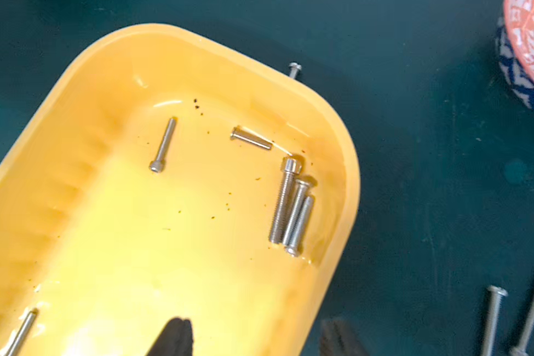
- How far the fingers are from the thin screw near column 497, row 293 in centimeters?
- 17.9 cm
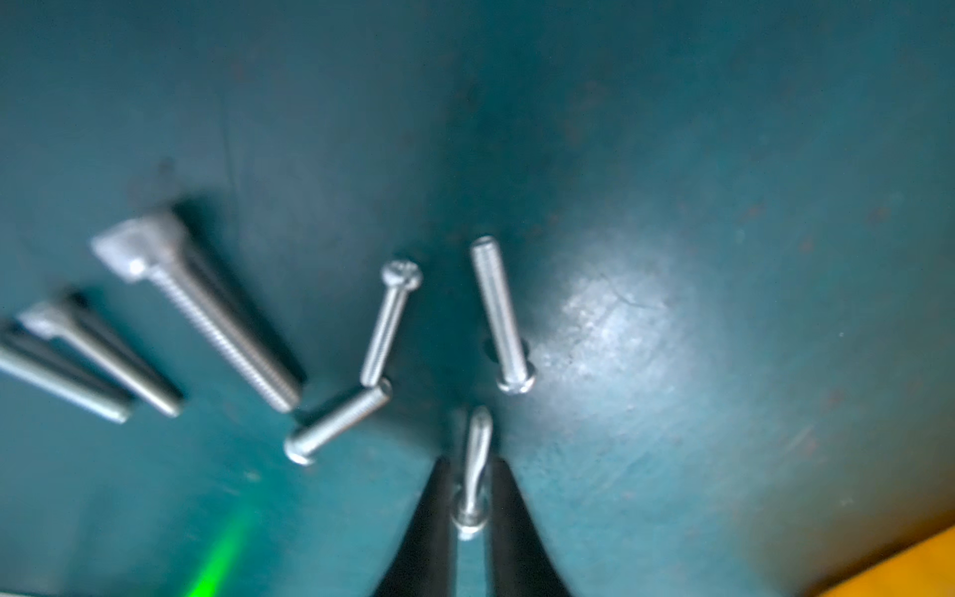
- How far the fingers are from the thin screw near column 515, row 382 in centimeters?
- 3.4 cm
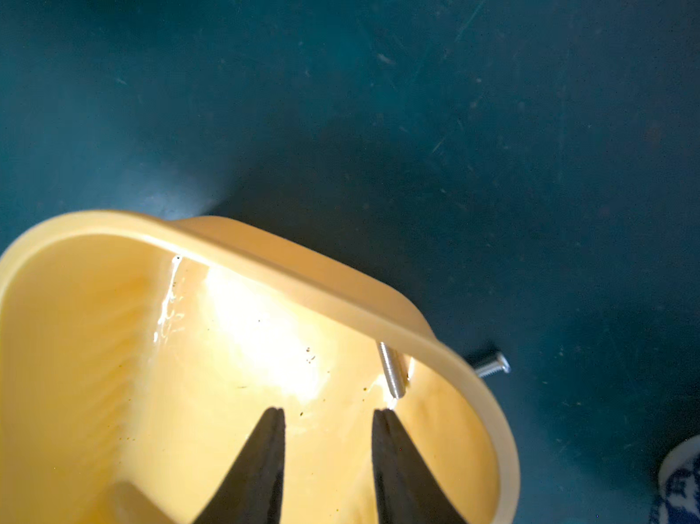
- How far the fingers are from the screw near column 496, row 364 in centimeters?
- 9.5 cm
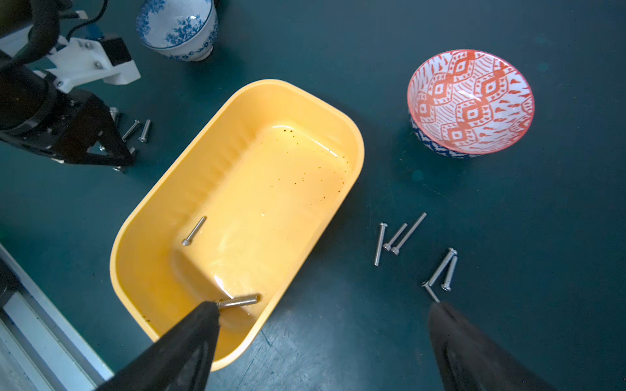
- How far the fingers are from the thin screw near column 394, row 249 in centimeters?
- 16.4 cm
